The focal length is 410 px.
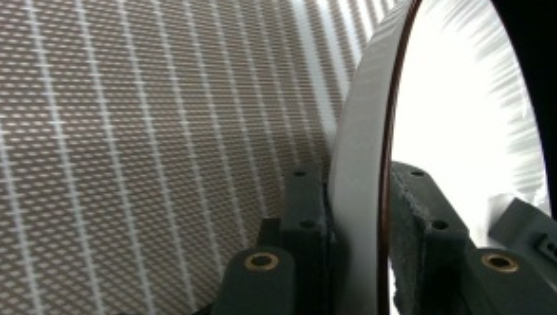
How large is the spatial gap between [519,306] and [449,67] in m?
0.141

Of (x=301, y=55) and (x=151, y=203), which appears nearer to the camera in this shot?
(x=151, y=203)

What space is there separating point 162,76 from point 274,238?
75 mm

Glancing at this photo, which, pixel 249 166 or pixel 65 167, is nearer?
pixel 65 167

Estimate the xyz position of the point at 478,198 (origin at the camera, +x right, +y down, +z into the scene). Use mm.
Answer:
(103, 21, 203)

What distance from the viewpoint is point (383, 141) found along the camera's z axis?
7.8 cm

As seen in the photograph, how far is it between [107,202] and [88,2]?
0.192 ft

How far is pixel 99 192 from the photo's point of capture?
11.5 cm

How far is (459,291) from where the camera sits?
0.233ft

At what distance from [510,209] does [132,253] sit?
0.164 m

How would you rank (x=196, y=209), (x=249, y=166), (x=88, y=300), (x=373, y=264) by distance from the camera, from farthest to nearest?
(x=249, y=166)
(x=196, y=209)
(x=88, y=300)
(x=373, y=264)

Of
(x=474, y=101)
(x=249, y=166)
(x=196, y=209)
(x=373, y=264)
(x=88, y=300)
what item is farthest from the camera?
(x=474, y=101)

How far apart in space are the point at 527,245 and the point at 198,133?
0.491ft

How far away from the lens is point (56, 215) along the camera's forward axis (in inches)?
4.20

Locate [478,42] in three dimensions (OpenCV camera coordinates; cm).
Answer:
(8.7, -5.0, 17.3)

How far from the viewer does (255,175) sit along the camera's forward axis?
15.7 cm

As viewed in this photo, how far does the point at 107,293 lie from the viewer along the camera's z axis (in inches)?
4.34

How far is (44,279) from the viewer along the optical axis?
0.101m

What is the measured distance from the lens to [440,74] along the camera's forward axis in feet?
0.579

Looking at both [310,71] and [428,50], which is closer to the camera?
[428,50]

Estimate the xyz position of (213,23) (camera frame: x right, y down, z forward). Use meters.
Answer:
(-0.024, -0.050, 0.160)

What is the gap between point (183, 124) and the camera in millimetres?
140
